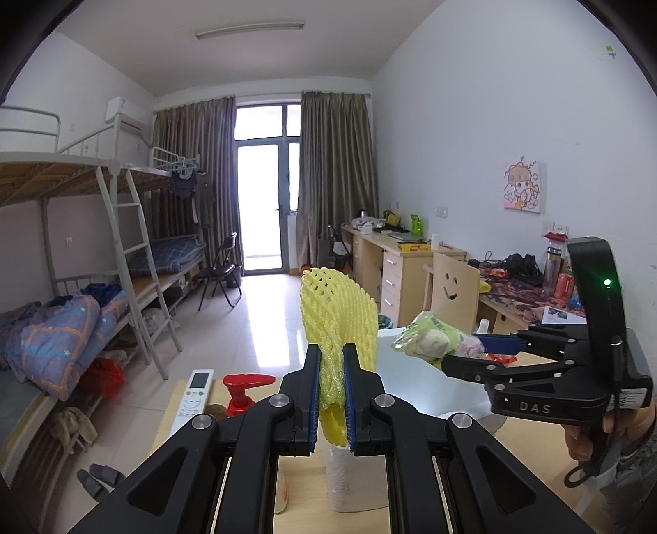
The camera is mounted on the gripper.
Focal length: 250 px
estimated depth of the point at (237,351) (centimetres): 183
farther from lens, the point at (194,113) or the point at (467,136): point at (194,113)
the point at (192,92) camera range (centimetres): 254
